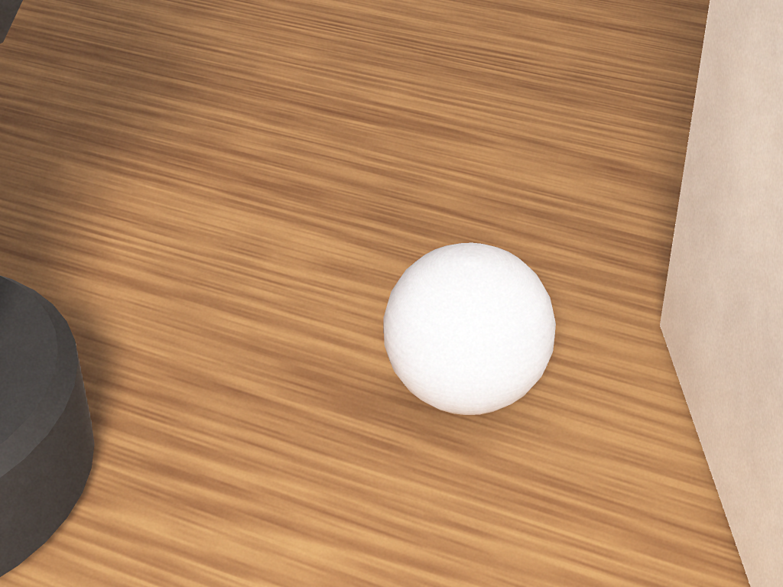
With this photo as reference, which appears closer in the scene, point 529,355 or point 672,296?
point 529,355

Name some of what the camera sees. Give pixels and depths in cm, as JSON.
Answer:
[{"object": "ball", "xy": [469, 329], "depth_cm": 31.1}]

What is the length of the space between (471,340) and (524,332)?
0.54 inches

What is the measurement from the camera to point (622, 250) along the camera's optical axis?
0.40 m

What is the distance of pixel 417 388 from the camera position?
324mm

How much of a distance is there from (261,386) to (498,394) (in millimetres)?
67

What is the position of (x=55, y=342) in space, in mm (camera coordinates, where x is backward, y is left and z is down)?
(-309, 79, 11)

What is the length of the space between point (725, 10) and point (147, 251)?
7.42 inches

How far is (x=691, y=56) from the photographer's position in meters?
0.49

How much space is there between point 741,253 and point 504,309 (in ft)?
0.19

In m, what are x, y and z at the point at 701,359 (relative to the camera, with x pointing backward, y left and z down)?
(-0.324, -0.077, 0.016)

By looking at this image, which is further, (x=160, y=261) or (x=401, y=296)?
(x=160, y=261)

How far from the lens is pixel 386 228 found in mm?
407

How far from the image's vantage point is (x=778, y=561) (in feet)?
0.89

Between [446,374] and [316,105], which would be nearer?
[446,374]

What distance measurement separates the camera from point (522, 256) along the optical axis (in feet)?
1.29

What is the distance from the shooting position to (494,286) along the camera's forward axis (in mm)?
315

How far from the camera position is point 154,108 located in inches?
18.37
